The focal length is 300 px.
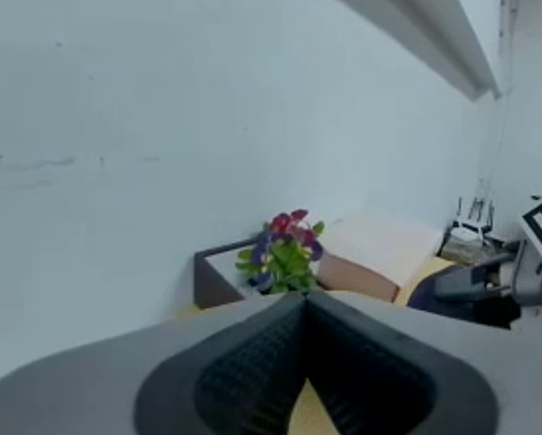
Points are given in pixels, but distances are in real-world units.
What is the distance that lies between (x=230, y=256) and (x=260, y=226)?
10.5 cm

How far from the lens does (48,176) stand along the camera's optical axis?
11.88 inches

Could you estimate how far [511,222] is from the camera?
7.641 ft

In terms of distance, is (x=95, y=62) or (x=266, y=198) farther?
(x=266, y=198)

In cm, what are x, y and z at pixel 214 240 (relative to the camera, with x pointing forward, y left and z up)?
(50.8, 9.4, -3.9)

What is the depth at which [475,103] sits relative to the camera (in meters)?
1.822

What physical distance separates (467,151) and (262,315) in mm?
2393

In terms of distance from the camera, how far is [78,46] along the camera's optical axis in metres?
0.269

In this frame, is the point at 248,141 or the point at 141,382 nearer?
the point at 141,382

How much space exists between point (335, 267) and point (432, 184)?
1.078 meters

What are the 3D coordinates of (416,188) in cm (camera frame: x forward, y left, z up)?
(120.6, -62.9, 10.8)

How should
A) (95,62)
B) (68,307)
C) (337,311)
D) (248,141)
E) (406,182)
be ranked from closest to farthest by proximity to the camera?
(337,311) < (95,62) < (68,307) < (248,141) < (406,182)

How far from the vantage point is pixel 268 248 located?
16.11 inches

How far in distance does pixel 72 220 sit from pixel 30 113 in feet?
0.435

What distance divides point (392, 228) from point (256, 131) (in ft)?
1.465

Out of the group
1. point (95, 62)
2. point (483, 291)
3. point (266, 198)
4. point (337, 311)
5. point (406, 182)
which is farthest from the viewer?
point (406, 182)

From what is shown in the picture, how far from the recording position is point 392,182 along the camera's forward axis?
3.252 feet

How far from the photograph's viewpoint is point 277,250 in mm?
407

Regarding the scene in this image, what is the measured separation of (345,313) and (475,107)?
247.2 cm

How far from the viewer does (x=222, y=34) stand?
1.255 ft

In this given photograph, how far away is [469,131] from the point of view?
186.2 cm

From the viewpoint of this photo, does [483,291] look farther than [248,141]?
No

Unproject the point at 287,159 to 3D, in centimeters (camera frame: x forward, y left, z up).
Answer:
(56.9, -3.2, 11.2)
